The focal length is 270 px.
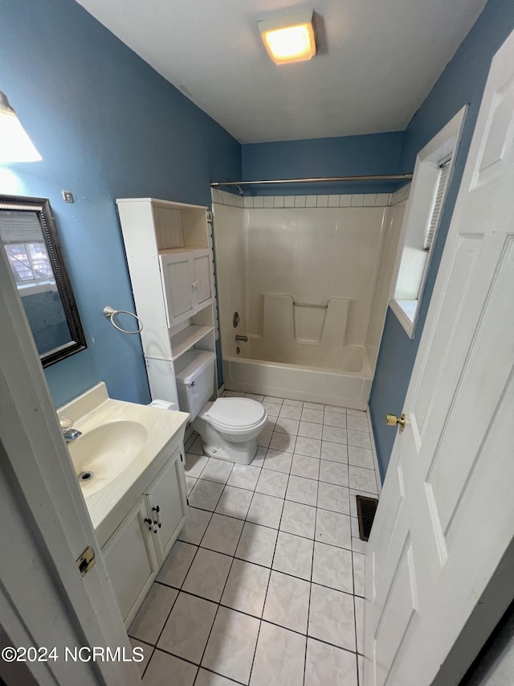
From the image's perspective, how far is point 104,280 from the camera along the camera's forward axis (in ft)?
4.22

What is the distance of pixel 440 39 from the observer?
1167 mm

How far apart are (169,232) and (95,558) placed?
1.63 metres

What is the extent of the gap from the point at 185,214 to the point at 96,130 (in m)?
0.67

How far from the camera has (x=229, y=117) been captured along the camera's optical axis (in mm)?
2006

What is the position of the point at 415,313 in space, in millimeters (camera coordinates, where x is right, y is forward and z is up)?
(832, 1406, 156)

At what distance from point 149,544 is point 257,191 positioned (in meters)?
2.94

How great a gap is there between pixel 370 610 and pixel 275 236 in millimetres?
2856

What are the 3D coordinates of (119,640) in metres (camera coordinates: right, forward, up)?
(-0.33, 0.65, -0.72)

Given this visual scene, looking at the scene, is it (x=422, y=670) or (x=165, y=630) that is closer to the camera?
(x=422, y=670)

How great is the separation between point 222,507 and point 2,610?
1.39 metres

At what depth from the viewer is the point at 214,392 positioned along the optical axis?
2322 mm

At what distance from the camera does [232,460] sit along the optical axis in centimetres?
194

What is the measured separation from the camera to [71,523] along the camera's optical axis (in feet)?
1.59

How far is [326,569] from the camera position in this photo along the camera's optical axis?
133 centimetres

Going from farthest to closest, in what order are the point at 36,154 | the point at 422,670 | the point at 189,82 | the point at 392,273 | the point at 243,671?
the point at 392,273 > the point at 189,82 > the point at 243,671 > the point at 36,154 > the point at 422,670

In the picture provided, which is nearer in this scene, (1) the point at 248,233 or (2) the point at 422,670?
(2) the point at 422,670

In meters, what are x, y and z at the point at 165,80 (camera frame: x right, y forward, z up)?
(-0.52, 1.51, 1.47)

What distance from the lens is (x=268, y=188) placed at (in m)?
2.71

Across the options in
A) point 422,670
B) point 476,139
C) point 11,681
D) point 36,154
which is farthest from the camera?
point 36,154

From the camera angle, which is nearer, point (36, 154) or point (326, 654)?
point (36, 154)

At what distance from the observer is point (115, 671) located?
0.63 meters

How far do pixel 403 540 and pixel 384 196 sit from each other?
8.83ft
